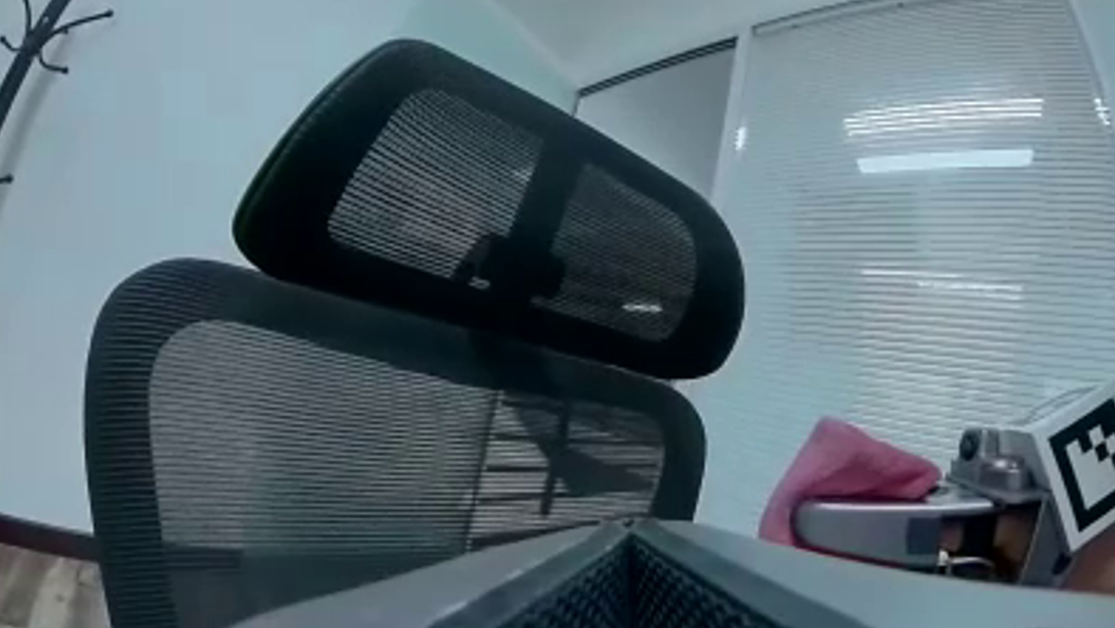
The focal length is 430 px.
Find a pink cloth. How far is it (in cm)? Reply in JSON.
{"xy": [844, 459], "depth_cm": 20.6}
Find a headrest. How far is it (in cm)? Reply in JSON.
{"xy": [428, 188], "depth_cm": 23.8}
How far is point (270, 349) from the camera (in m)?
0.23
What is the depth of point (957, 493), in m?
0.19
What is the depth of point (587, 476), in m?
0.39
